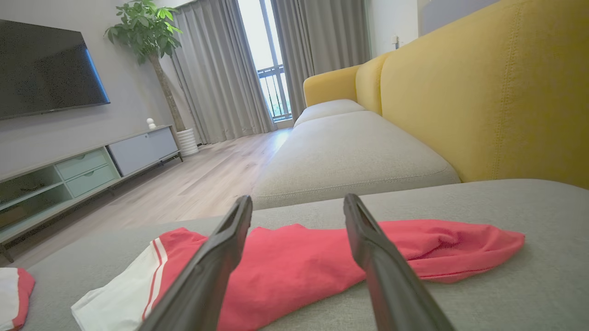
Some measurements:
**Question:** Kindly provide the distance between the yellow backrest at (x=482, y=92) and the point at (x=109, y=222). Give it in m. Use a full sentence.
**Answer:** The distance of the yellow backrest at (x=482, y=92) from the point at (x=109, y=222) is about 2.10 m.

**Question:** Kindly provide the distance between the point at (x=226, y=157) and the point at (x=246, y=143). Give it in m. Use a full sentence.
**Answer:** The distance of the point at (x=226, y=157) from the point at (x=246, y=143) is about 0.58 m.

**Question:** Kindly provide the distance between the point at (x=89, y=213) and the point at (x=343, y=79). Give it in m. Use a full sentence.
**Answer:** The distance of the point at (x=89, y=213) from the point at (x=343, y=79) is about 2.75 m.

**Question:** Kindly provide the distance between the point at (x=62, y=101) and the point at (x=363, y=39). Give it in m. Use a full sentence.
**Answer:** The distance of the point at (x=62, y=101) from the point at (x=363, y=39) is about 3.49 m.

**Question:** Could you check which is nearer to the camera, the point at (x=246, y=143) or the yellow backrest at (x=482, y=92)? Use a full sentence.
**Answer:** Comparing how far the point at (x=246, y=143) and the yellow backrest at (x=482, y=92) are from the camera, the nearer is the yellow backrest at (x=482, y=92).

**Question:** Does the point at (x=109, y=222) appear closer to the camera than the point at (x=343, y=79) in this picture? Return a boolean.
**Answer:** True

